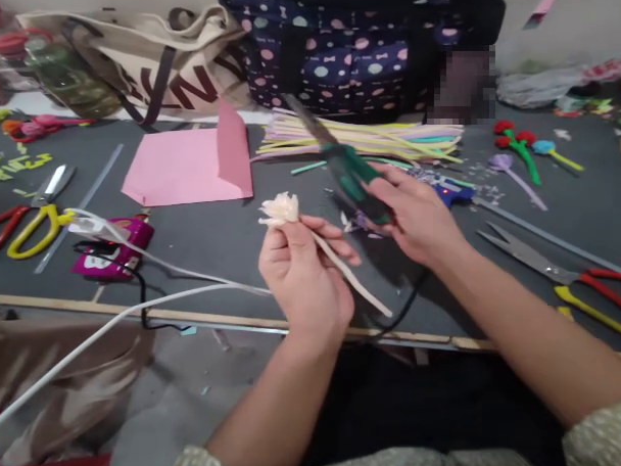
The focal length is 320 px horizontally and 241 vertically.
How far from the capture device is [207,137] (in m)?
0.536

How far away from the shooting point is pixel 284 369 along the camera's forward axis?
290 mm

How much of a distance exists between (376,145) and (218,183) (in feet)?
0.845

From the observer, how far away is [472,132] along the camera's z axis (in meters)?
0.512

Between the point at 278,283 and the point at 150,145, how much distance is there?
1.519 feet

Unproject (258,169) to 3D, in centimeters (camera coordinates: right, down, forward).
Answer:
(-8.7, -14.3, 53.1)

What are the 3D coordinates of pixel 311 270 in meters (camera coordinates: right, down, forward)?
(0.002, 0.036, 0.260)

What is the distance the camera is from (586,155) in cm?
48.4

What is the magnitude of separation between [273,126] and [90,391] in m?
0.847

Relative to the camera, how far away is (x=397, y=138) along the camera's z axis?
1.548 feet

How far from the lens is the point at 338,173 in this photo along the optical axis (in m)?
0.284

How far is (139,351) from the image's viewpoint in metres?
0.868

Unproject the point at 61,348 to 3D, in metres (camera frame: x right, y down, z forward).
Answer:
(-0.473, 0.280, 0.716)

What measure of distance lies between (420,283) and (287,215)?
0.247m

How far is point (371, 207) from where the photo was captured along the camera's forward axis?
278 millimetres

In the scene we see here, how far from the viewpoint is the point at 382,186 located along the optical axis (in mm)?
307
